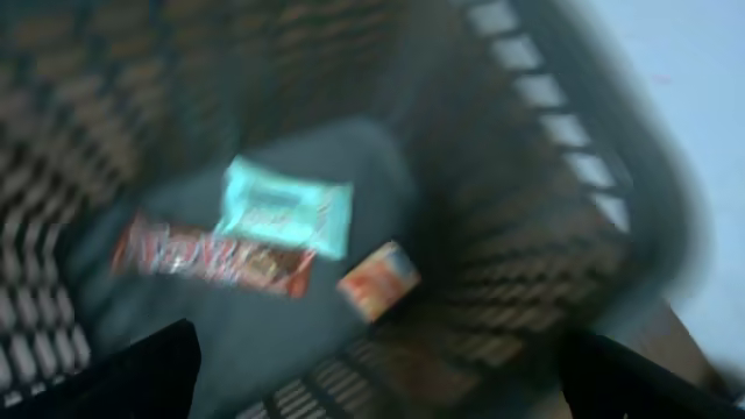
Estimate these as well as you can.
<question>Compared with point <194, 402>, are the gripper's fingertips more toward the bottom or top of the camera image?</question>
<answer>The gripper's fingertips are closer to the top edge than point <194, 402>.</answer>
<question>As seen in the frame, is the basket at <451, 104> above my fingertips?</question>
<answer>Yep.</answer>
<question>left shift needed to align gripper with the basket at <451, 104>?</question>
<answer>nope</answer>
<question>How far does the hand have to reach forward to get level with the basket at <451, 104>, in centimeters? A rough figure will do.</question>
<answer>Roughly 30 centimeters ahead of the tips.</answer>
